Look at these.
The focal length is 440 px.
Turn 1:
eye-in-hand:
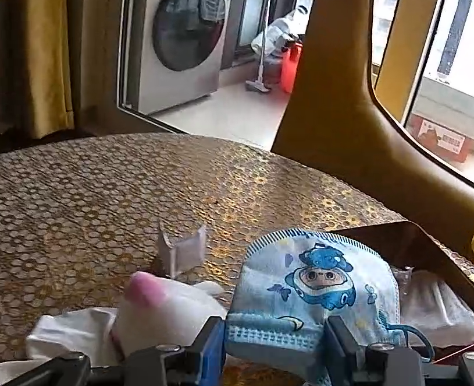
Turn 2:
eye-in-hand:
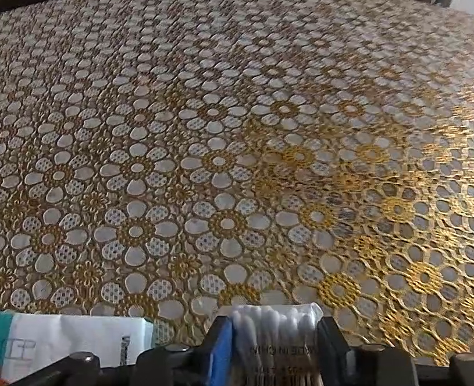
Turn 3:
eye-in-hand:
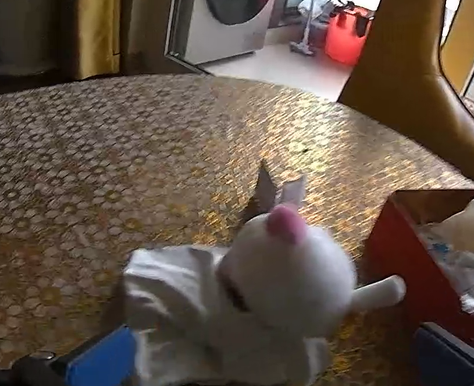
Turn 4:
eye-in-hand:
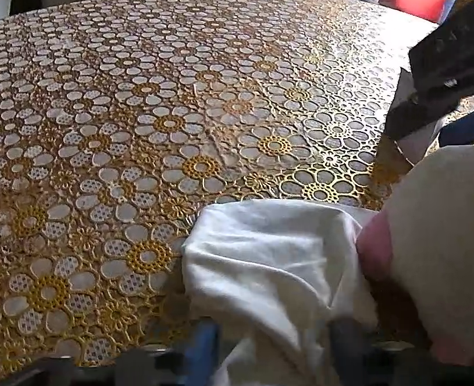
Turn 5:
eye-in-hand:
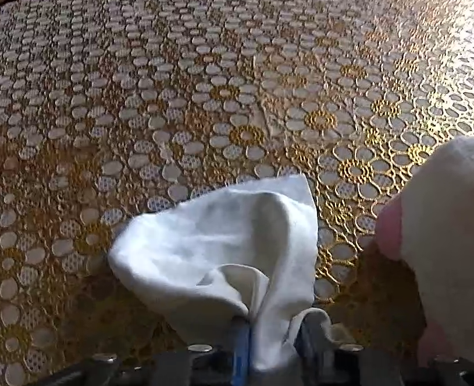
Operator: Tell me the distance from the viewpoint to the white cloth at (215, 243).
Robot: The white cloth at (215, 243) has a depth from the camera of 163 millimetres.
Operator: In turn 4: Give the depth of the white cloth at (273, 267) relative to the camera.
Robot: Measured from the camera, the white cloth at (273, 267) is 159 millimetres away.
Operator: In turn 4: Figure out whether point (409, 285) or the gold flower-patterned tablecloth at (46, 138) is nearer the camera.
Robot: Depth-wise, of the gold flower-patterned tablecloth at (46, 138) and point (409, 285), the nearer is point (409, 285).
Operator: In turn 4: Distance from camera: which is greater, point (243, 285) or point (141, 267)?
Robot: As for point (243, 285) and point (141, 267), the farther away is point (141, 267).
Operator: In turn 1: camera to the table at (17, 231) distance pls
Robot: The distance from the camera to the table at (17, 231) is 451 millimetres.
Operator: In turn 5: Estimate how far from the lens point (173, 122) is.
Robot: In camera coordinates, point (173, 122) has a depth of 255 millimetres.
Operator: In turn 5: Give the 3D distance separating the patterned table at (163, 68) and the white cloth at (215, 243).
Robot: The vector from the patterned table at (163, 68) to the white cloth at (215, 243) has a length of 175 millimetres.
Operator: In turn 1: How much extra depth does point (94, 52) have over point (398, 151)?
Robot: Point (94, 52) is more remote from the camera than point (398, 151) by 710 millimetres.
